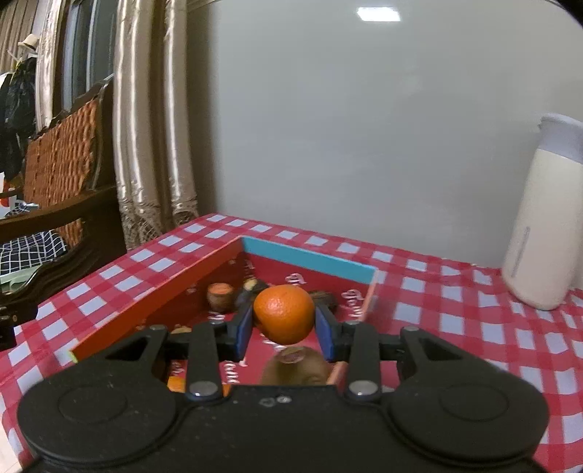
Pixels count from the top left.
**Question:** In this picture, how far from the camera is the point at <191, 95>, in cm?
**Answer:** Approximately 56.2 cm

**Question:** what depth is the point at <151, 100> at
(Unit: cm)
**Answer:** Approximately 47.9 cm

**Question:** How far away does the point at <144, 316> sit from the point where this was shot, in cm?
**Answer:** Approximately 21.3 cm

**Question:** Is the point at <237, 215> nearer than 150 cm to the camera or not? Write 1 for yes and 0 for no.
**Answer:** 1

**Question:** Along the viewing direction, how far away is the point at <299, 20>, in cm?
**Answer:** Approximately 38.2 cm

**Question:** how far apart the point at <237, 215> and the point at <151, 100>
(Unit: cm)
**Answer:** Approximately 34.0 cm

